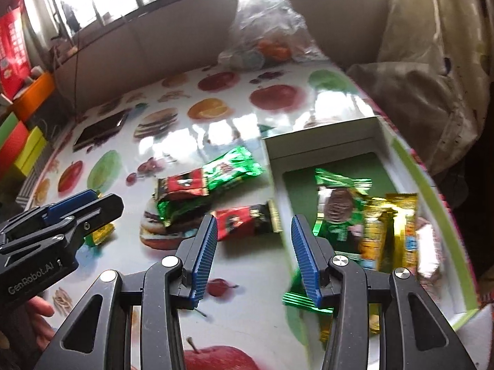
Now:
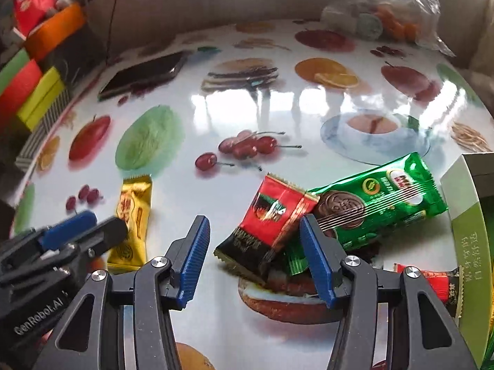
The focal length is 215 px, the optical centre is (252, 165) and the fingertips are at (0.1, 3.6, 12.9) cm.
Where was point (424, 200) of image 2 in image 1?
[238, 171]
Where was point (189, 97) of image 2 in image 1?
[126, 143]
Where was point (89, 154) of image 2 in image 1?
[71, 187]
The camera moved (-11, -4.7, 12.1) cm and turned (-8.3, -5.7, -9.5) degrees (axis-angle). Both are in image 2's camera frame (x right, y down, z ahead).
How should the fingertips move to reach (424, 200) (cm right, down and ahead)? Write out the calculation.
In image 1: (238, 171)
Lens distortion: too large to triangulate
Depth by eye ≈ 11.1 cm
Right of the camera ≈ 11.8 cm
Down from the camera ≈ 2.5 cm
Offset = (right, down, depth) − fingertips = (11.8, 2.5, 11.1) − (0.1, 3.6, 12.9) = (11.7, -1.1, -1.8) cm
Between the fingers? no
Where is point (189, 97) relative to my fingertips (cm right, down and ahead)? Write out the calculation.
In image 1: (126, 143)
Lens distortion: too large to triangulate
Depth by eye ≈ 23.4 cm
Right of the camera ≈ -7.3 cm
Down from the camera ≈ -7.9 cm
Offset = (right, down, depth) − fingertips = (-7.3, -7.9, 23.4) − (0.1, 3.6, 12.9) = (-7.4, -11.5, 10.5) cm
Between the fingers? no
